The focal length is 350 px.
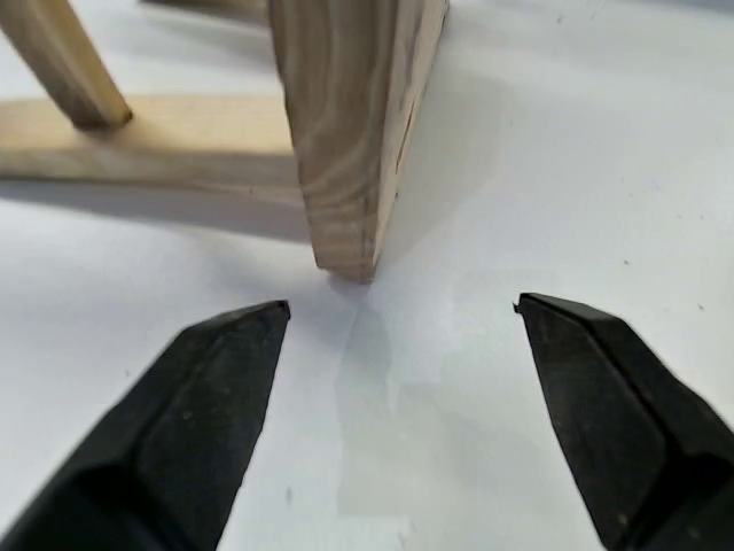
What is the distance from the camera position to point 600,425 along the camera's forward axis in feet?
0.209

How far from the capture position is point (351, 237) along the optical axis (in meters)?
0.123

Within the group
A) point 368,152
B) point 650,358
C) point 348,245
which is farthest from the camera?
point 348,245

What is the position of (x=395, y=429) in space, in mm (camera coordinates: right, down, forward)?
(6, 49, 125)

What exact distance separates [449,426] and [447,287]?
0.056 metres

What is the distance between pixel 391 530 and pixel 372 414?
36mm

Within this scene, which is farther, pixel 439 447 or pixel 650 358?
pixel 439 447

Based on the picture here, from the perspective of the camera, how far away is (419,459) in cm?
12.1

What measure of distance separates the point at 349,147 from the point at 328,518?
11.4 centimetres

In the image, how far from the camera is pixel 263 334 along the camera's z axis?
0.281 ft

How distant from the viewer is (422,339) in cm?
14.1

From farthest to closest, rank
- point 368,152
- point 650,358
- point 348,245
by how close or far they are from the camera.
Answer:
point 348,245, point 368,152, point 650,358

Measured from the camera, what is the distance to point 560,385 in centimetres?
7.8

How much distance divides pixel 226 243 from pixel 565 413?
5.90 inches

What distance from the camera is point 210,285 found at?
0.501 ft

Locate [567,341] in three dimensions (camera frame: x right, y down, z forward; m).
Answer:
(0.041, 0.010, 0.076)

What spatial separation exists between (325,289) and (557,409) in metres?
0.100

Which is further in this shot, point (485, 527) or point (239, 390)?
point (485, 527)

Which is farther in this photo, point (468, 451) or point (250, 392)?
point (468, 451)

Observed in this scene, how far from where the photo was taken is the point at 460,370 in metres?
0.135

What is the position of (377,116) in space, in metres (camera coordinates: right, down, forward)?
(0.000, -0.042, 0.083)

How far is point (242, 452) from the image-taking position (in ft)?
0.242

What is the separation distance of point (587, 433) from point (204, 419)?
71 mm
